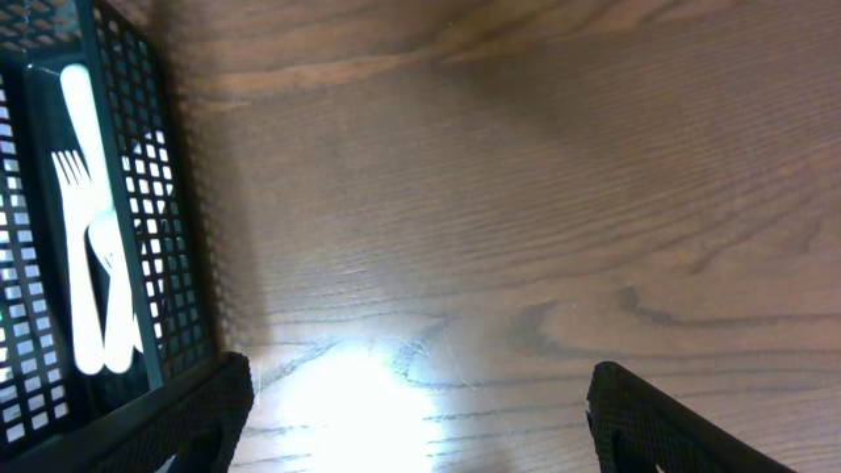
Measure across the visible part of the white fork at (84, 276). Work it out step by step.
True size ≈ 15.7 cm
Edges: (70, 152), (95, 373)
Size in the image = √((95 - 70)² + (373 - 152)²) = 222 px
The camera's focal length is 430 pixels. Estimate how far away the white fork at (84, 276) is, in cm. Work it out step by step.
Distance = focal length × true size / size in the image = 430 × 15.7 / 222 = 30.4 cm
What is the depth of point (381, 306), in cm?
30.8
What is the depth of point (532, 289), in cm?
30.4
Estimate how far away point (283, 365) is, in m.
0.312
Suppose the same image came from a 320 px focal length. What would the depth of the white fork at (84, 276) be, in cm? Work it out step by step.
Distance = focal length × true size / size in the image = 320 × 15.7 / 222 = 22.6 cm
